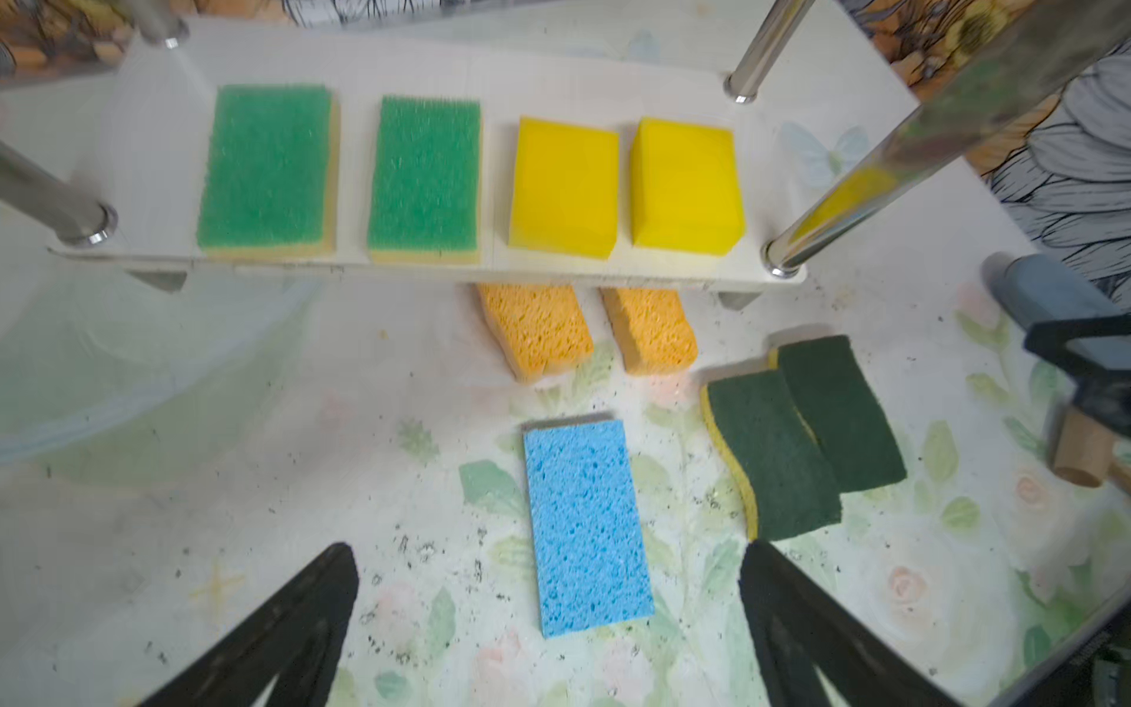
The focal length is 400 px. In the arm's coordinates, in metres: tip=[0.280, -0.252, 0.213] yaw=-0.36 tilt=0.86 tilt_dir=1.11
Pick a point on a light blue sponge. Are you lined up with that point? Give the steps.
Light blue sponge: at (584, 527)
Going straight down, the gripper lands at: (515, 535)
Error right in the image: about 0.047 m
Error up in the image: about 0.004 m
Image right, in the arm's axes = (cos(yaw), sin(yaw)) = (cos(-0.36), sin(-0.36)) = (0.936, -0.352)
Image up, in the arm's axes = (-sin(yaw), cos(yaw)) = (0.352, 0.936)
Move = error right * image right + error up * image up = 0.047 * (0.936, -0.352) + 0.004 * (0.352, 0.936) = (0.045, -0.013) m
Target = tip + move = (0.280, -0.252) + (0.045, -0.013) = (0.325, -0.265) m
Length of the move = sqrt(0.045^2 + (-0.013)^2) = 0.047 m
Lined up (within 0.02 m)? 0.047 >= 0.02, so no
